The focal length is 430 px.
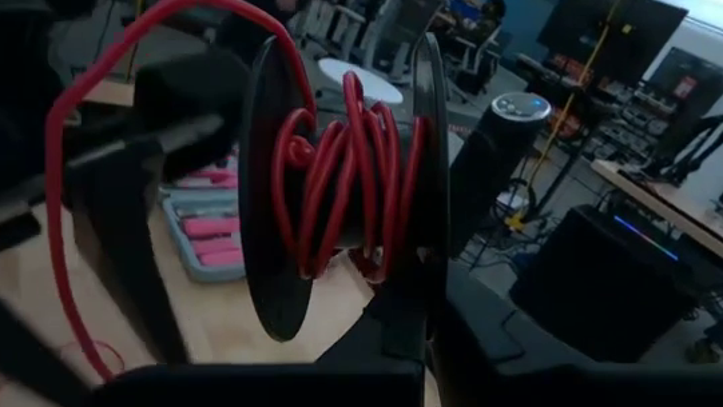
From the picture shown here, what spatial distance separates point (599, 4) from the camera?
85.25 inches

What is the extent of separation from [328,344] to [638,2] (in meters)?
2.365

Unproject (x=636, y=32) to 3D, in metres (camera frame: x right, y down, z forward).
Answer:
(1.350, -0.839, 2.036)

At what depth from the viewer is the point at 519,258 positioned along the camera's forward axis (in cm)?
236.5

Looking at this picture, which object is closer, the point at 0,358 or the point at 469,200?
the point at 0,358

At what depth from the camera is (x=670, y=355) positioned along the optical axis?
2.317m

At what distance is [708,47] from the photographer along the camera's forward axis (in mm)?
4031

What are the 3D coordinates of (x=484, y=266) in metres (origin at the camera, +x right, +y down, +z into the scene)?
(0.635, 0.324, 2.212)

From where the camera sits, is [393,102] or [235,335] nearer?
[235,335]

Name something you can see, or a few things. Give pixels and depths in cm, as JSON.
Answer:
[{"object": "black spool", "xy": [259, 198], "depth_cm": 10.5}]

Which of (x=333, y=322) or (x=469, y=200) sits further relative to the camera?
(x=469, y=200)

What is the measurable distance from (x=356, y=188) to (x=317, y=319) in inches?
15.16

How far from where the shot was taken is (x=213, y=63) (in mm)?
172

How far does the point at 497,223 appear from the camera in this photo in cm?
246.1

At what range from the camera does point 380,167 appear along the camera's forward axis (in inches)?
4.28

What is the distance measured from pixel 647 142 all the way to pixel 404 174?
5.059 meters

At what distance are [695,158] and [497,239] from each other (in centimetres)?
124.7

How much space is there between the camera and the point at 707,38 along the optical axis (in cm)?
404.5
